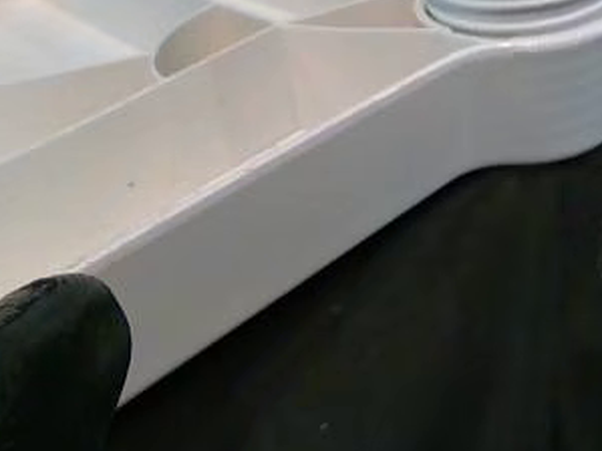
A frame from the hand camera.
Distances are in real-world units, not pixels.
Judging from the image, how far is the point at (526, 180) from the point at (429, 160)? Roughly 2.8 cm
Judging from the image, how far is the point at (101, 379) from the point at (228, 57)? Roughly 13.0 cm
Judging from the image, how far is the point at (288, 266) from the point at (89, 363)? Roughly 8.8 cm
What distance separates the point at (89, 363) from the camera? Roughly 8.8 cm
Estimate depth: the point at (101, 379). Roughly 9.1 cm
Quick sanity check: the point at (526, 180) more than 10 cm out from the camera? Yes
